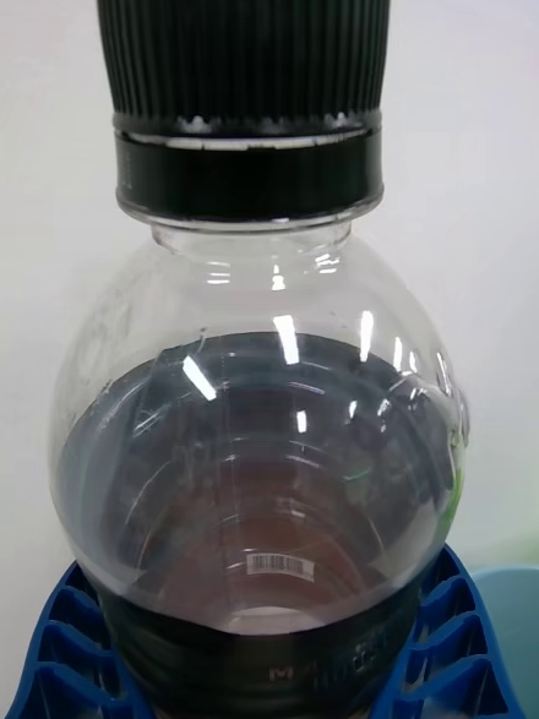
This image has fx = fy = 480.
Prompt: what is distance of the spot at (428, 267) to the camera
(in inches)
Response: It's about 9.6 in away.

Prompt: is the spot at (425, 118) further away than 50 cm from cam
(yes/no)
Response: No

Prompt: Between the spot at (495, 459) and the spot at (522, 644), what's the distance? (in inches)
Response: Just about 5.1 in.

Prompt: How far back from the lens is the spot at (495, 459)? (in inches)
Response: Around 11.8 in.

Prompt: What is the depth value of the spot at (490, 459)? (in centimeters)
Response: 29.9 cm.

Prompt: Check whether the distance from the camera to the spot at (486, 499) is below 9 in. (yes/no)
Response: No

